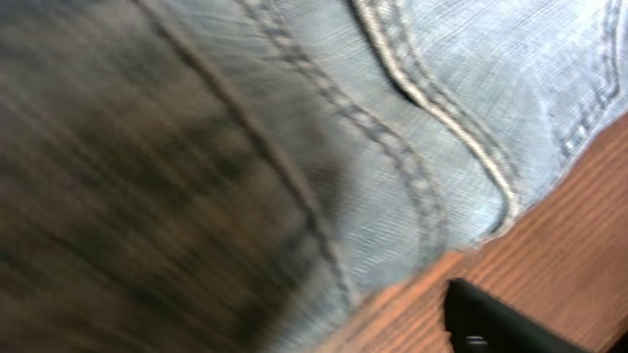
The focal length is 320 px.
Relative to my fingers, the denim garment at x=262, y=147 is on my left.
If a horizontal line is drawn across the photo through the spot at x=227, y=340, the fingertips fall above it.
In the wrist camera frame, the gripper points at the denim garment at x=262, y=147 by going up.
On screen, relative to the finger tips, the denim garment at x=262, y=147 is higher.
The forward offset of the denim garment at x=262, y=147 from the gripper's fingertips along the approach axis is 17 mm.
